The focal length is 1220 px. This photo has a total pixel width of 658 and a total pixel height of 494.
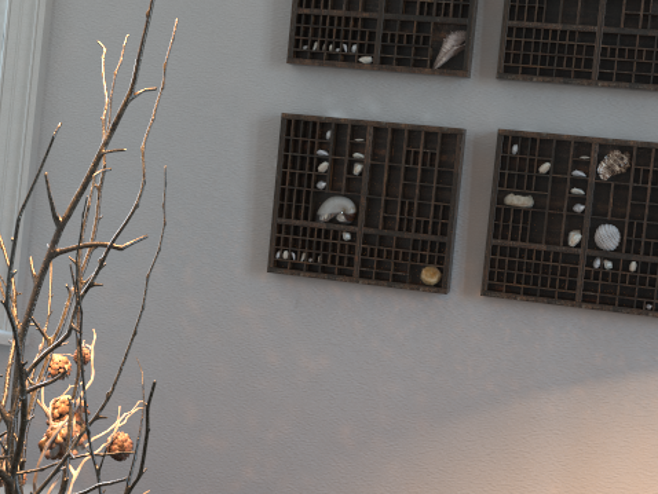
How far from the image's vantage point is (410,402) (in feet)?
10.3

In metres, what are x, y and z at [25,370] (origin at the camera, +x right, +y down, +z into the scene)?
(-0.25, 0.10, 1.00)

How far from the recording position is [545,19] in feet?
9.97

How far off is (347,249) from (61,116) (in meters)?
0.90

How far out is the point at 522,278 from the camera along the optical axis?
3066 millimetres

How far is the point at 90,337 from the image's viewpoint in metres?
3.33

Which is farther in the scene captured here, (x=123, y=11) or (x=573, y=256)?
(x=123, y=11)

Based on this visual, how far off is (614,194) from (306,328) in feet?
2.78

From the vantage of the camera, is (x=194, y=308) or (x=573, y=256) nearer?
(x=573, y=256)

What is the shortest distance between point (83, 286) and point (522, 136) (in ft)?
6.84

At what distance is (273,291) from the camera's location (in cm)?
321

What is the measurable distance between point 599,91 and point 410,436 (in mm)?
985

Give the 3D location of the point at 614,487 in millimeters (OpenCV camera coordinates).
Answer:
(696, 588, 3034)

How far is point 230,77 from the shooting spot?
323 cm

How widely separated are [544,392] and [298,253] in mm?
706

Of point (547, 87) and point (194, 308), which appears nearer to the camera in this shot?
point (547, 87)

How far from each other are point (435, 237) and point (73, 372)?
1.07 metres

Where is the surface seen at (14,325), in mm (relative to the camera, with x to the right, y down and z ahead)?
(-235, 59, 902)

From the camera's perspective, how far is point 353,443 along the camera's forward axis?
3.17m

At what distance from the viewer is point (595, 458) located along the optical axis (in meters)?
3.04

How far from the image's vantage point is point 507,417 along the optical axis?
3087mm
